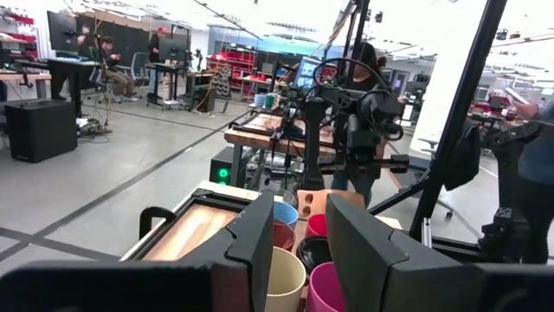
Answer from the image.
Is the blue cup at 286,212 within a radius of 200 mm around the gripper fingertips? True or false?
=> false
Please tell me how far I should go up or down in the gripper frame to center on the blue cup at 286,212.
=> down by 192 mm
